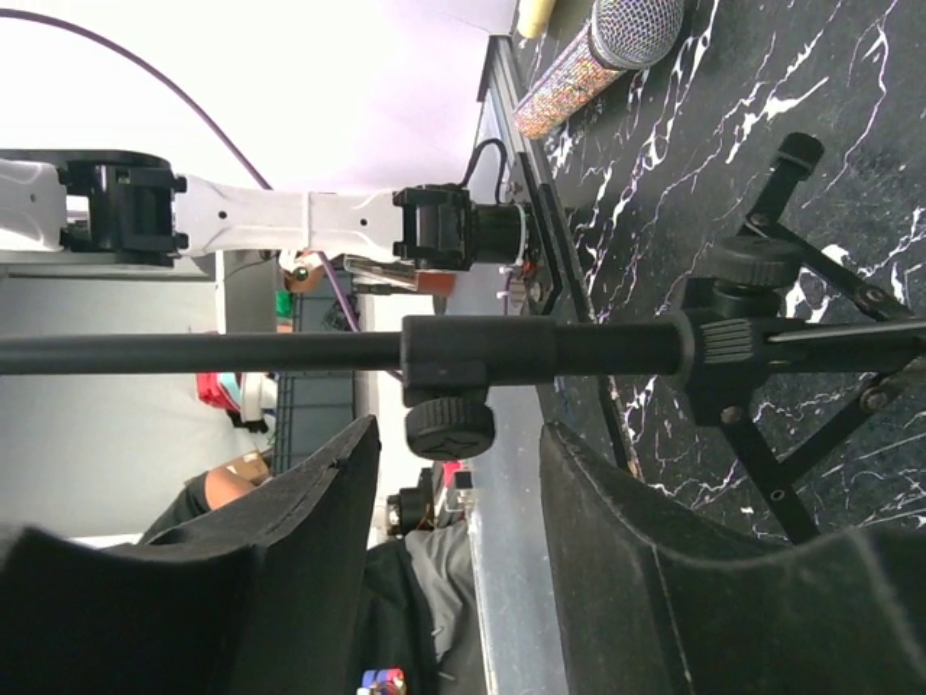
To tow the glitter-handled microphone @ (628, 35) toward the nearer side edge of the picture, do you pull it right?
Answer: Yes
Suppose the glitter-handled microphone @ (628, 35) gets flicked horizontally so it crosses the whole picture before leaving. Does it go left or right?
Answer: Left
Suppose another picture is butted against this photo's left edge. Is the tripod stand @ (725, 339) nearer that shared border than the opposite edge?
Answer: No
